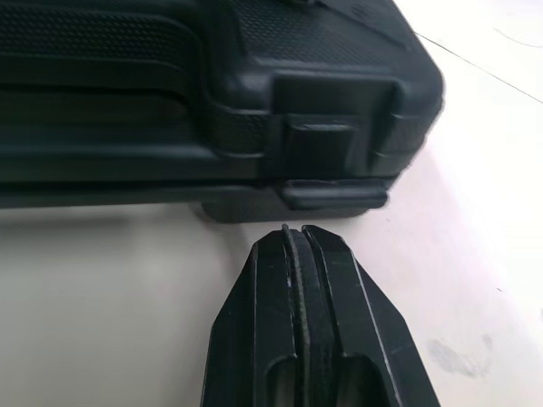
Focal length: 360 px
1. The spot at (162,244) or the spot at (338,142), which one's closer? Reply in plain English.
In this photo, of the spot at (338,142) and the spot at (162,244), the one closer to the camera is the spot at (338,142).
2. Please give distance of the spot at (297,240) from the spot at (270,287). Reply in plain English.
A string stretched from the spot at (297,240) to the spot at (270,287) would measure 19 millimeters.
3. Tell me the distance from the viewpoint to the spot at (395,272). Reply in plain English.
Along the camera's viewing axis, the spot at (395,272) is 124 millimeters out.
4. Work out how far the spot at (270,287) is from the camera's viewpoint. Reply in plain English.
In camera coordinates, the spot at (270,287) has a depth of 65 millimeters.
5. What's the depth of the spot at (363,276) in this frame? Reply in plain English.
The camera depth at the spot at (363,276) is 70 millimeters.
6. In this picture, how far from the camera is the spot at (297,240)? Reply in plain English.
The camera depth at the spot at (297,240) is 81 millimeters.
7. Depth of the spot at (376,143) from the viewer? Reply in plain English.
In camera coordinates, the spot at (376,143) has a depth of 95 millimeters.
